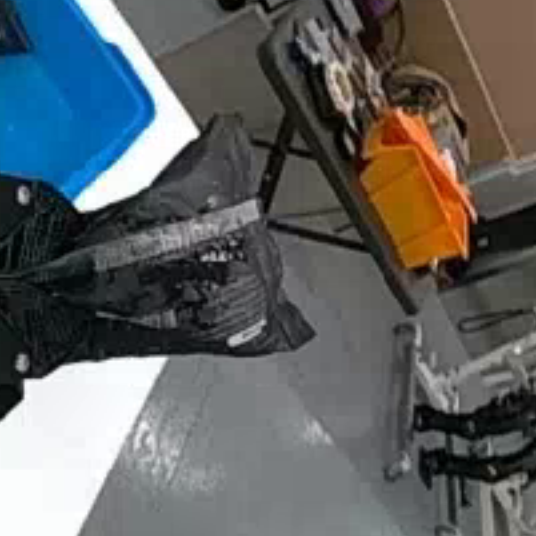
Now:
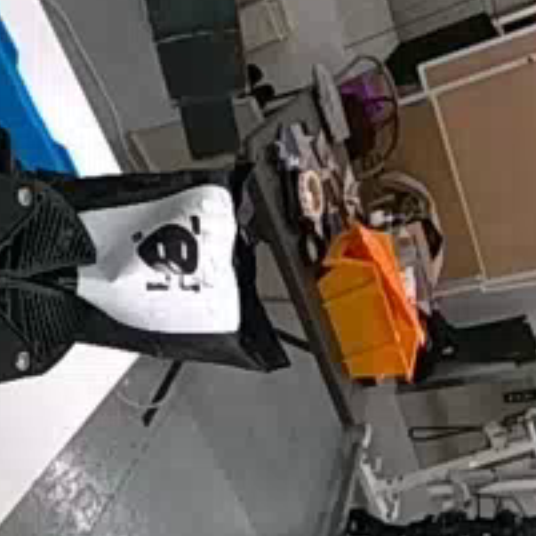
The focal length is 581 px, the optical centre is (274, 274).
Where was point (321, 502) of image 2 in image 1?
[385, 404]
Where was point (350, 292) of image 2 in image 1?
[395, 178]
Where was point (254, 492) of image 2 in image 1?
[322, 402]
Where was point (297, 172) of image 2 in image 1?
[321, 65]
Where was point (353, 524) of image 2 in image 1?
[419, 419]
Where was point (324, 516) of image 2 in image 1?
[390, 416]
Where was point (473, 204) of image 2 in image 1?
[491, 84]
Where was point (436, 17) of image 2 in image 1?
out of view
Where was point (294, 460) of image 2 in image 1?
[354, 367]
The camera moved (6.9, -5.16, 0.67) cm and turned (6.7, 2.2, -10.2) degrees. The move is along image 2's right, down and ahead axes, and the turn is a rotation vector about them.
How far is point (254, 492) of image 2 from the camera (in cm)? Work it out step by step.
Same point in image 1: (322, 402)
Lens distortion: small
Without the rotation = (322, 402) rotated by (-6.7, -2.2, 10.2) degrees = (271, 480)
Disparity in x = 271 - 254 = 17 px
Pixels from centre = 271 - 274 = -3 px
Depth = (focal length * move right - pixels from centre * move ahead) / disparity = (581 * 6.9 - (-3) * 0.67) / 17 = (4008.9 - (-2.01)) / 17 = 4010.91 / 17 = 235.9 cm
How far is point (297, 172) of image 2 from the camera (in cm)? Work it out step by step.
Same point in image 1: (321, 65)
Lens distortion: small
Without the rotation = (321, 65) rotated by (-6.7, -2.2, 10.2) degrees = (327, 148)
Disparity in x = 327 - 297 = 30 px
Pixels from centre = 327 - 274 = 53 px
Depth = (focal length * move right - pixels from centre * move ahead) / disparity = (581 * 6.9 - 53 * 0.67) / 30 = (4008.9 - 35.51) / 30 = 3973.39 / 30 = 132.4 cm
